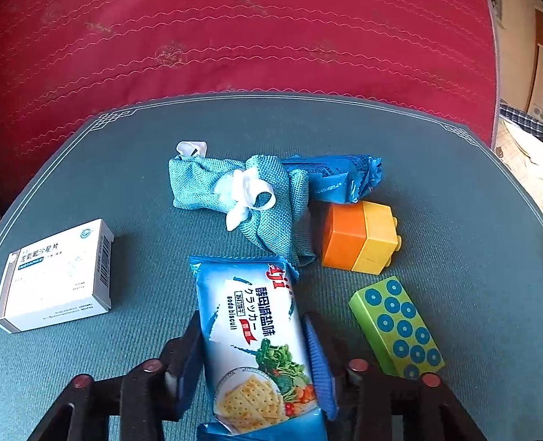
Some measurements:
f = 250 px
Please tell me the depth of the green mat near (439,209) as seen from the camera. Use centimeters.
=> Around 19.9 centimeters
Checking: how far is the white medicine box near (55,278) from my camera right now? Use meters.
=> Around 0.109 meters
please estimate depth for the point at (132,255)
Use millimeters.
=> Around 151 millimeters
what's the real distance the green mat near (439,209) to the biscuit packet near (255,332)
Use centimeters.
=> Around 20.2 centimeters
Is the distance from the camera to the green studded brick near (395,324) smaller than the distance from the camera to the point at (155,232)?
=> Yes
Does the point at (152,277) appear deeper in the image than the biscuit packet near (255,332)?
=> Yes
